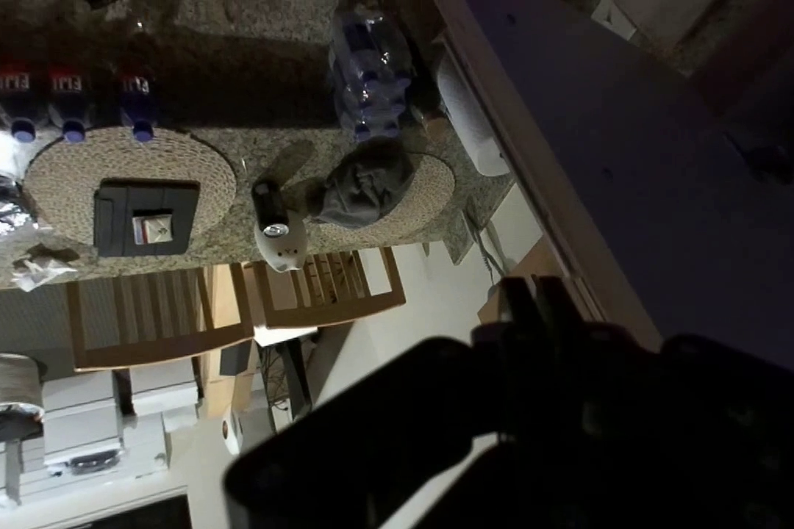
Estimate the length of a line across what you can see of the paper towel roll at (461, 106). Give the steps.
Real size ≈ 28.3 cm
Edge pixels: (437, 61), (497, 175)
Apparent size = √((497 − 437)² + (175 − 61)²) = 129 px
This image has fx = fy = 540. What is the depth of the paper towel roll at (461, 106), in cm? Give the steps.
Distance = focal length × real size ÷ apparent size = 540 × 28.3 ÷ 129 = 118.5 cm
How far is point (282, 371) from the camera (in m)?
3.002
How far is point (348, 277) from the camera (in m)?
1.823
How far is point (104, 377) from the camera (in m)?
3.327
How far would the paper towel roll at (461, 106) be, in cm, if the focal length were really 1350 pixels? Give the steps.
Distance = focal length × real size ÷ apparent size = 1350 × 28.3 ÷ 129 = 296.2 cm
